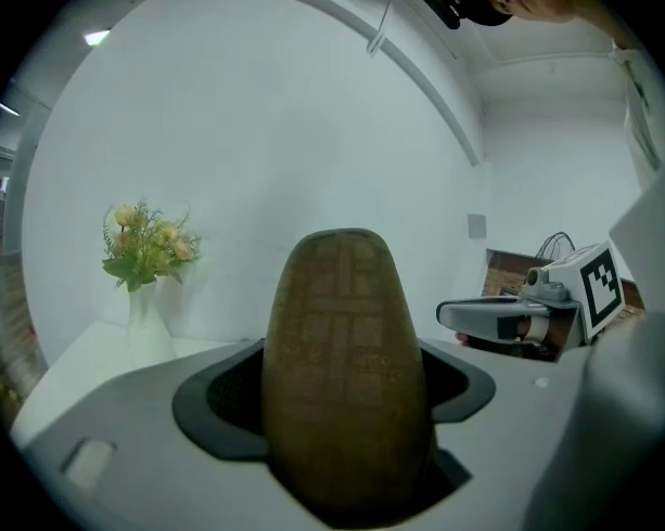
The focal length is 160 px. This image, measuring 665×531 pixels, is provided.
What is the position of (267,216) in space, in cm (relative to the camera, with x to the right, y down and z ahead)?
(-16.3, -12.4, 38.8)

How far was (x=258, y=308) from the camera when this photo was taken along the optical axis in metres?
0.42

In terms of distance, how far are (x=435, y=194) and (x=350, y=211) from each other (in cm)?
57.8

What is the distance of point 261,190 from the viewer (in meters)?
0.37

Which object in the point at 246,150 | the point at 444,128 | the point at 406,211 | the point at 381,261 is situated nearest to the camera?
the point at 381,261

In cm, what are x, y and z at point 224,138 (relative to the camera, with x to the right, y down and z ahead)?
(-25.8, -30.1, 29.0)

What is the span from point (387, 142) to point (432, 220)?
460 mm

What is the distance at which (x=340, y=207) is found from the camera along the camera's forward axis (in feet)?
1.58

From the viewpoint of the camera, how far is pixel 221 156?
30.1 centimetres

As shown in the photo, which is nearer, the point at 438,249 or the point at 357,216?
the point at 357,216

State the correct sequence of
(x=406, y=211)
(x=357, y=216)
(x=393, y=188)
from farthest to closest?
(x=406, y=211) > (x=393, y=188) > (x=357, y=216)

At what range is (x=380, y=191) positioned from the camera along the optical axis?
0.55 meters

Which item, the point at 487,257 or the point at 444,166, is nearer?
the point at 444,166

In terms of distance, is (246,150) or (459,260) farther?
(459,260)

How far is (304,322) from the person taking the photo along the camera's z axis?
3.10 inches

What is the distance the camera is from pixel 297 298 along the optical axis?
0.09m

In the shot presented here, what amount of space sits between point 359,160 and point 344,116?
0.16m

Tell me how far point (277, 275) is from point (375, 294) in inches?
15.32

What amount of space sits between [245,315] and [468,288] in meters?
1.80

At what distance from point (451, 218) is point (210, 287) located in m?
1.24

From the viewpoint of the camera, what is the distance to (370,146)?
1.603ft

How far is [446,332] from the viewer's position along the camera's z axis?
1.19m

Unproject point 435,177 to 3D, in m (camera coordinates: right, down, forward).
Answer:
(0.542, -0.472, 0.719)
